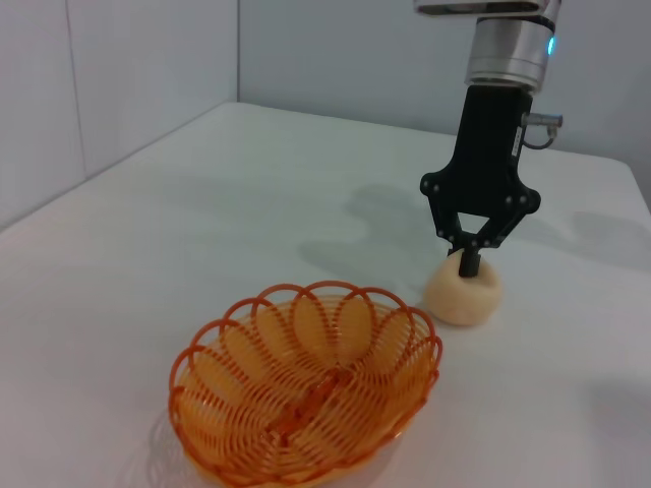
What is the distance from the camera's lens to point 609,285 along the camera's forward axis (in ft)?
1.831

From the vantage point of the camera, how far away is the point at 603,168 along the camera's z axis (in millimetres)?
834

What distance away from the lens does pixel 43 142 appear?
585mm

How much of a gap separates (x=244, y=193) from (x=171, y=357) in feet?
0.921

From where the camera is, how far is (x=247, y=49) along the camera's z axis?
3.106 feet

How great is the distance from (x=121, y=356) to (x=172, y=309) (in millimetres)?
62

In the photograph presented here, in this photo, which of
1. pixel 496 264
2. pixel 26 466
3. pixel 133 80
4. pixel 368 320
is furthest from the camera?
pixel 133 80

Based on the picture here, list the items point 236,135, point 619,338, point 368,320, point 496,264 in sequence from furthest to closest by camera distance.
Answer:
point 236,135 > point 496,264 > point 619,338 > point 368,320

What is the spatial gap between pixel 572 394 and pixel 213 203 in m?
0.381

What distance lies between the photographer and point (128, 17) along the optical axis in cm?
67.1

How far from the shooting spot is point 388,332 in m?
0.411

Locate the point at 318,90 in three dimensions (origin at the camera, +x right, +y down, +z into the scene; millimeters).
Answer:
(0, -238, 945)

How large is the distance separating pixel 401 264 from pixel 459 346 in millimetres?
119

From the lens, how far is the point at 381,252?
0.575 metres

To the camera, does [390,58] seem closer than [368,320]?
No

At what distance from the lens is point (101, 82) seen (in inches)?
25.57

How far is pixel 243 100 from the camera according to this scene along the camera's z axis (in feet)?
3.234

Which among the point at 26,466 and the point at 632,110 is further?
the point at 632,110

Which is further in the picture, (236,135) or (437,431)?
(236,135)

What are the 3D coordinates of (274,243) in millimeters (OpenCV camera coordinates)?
(-41, -3, 573)

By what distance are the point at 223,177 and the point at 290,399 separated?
385 millimetres

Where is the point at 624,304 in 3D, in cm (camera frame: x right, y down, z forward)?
(25.9, 4.9, 53.2)

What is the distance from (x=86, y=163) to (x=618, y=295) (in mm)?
531
